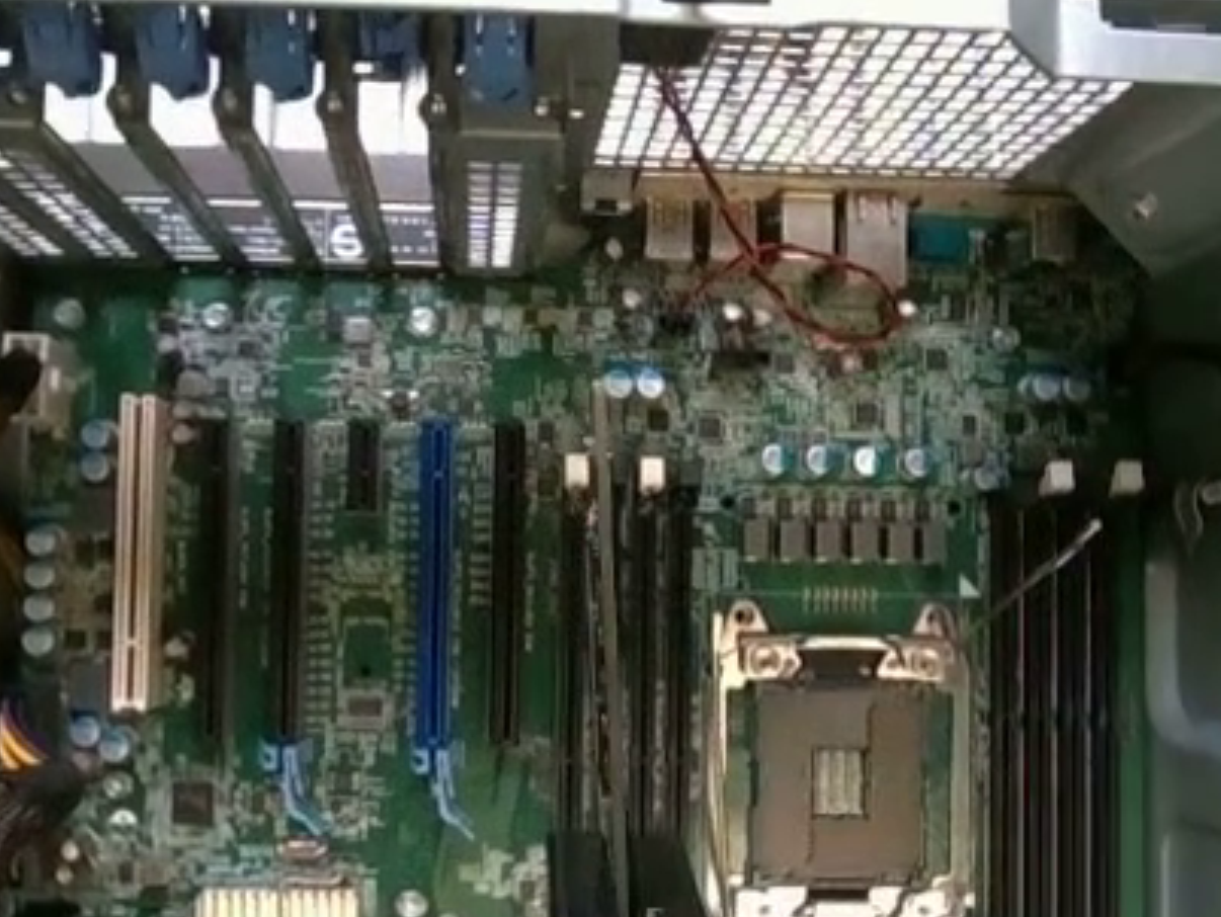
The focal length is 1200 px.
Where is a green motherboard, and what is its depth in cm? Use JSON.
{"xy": [347, 760], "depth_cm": 33.7}
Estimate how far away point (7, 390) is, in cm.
27.3
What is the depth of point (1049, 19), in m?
0.212
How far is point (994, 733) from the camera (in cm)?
34.4
